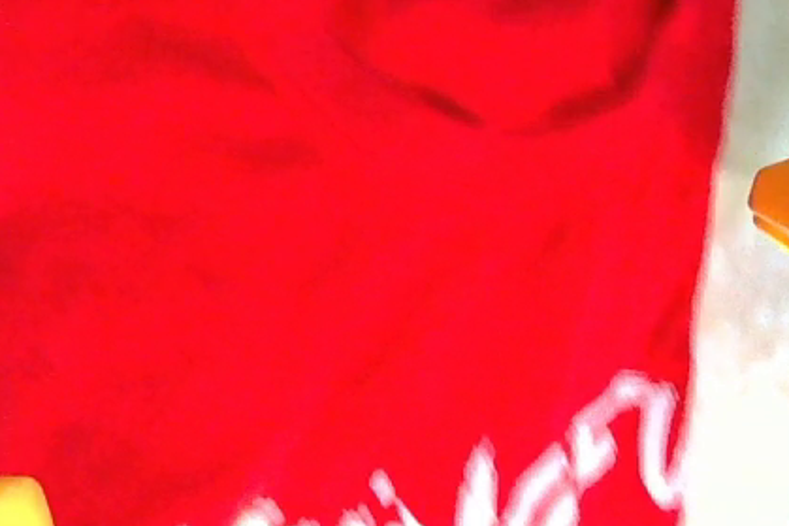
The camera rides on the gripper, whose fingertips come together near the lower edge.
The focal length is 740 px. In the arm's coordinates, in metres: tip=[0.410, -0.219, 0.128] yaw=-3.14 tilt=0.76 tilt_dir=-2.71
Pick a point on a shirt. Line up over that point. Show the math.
Shirt: pixel (313, 227)
Where the gripper would land: (138, 347)
Offset right in the picture ~ 0.046 m
Offset up in the picture ~ 0.024 m
Picture right, in the arm's axes = (cos(yaw), sin(yaw)) = (cos(-3.14), sin(-3.14)) = (-1.000, -0.002)
Picture up, in the arm's axes = (-sin(yaw), cos(yaw)) = (0.002, -1.000)
Move = offset right * picture right + offset up * picture up = 0.046 * (-1.000, -0.002) + 0.024 * (0.002, -1.000) = (-0.046, -0.024) m
New position = tip + move = (0.410, -0.219) + (-0.046, -0.024) = (0.364, -0.243) m
Length of the move = sqrt((-0.046)**2 + (-0.024)**2) = 0.052 m
Lined up to begin with (within 0.02 m)? 0.052 >= 0.02, so no
